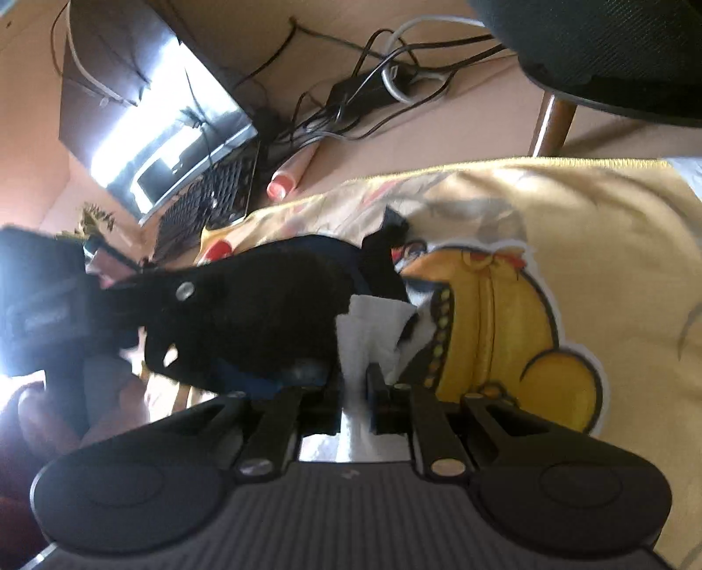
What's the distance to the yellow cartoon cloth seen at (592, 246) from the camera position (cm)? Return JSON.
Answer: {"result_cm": 13.3}
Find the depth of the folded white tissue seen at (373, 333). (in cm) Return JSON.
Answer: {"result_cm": 13.1}
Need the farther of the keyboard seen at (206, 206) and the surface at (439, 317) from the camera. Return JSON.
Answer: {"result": "keyboard seen at (206, 206)"}
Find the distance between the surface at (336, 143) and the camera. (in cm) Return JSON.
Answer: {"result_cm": 39.4}
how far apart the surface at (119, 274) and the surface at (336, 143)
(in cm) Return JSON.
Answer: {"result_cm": 63.4}
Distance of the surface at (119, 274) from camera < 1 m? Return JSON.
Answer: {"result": true}
